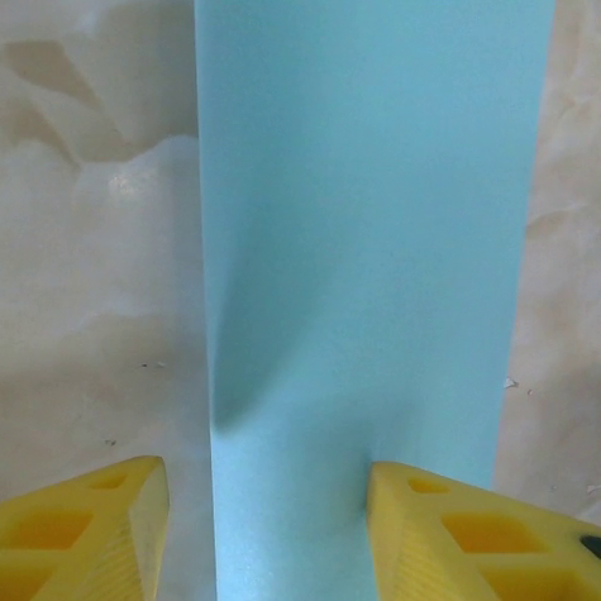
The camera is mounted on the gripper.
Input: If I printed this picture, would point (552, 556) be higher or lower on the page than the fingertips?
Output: lower
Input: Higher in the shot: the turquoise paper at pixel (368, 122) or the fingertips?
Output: the turquoise paper at pixel (368, 122)
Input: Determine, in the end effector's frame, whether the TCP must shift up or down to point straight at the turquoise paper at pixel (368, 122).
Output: up
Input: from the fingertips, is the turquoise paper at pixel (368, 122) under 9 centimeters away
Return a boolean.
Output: true
